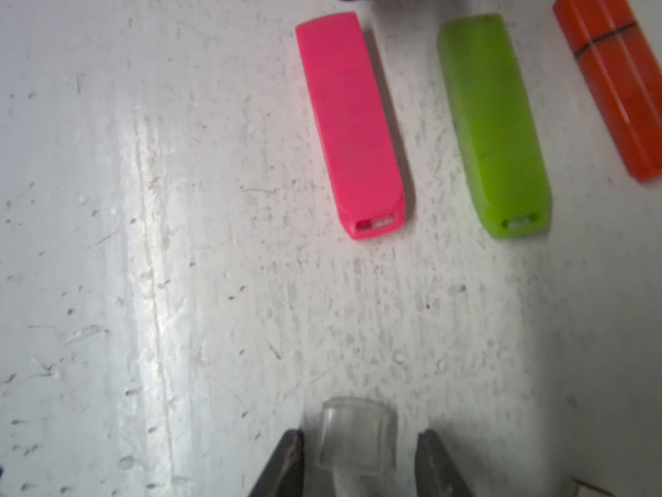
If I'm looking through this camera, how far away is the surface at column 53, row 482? 10.4 cm
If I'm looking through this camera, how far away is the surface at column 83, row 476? 10.3 cm
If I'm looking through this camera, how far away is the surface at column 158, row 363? 10.4 cm
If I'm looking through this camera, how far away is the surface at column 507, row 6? 10.5 cm
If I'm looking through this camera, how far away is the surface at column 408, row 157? 10.4 cm
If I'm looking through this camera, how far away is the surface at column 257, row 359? 10.2 cm
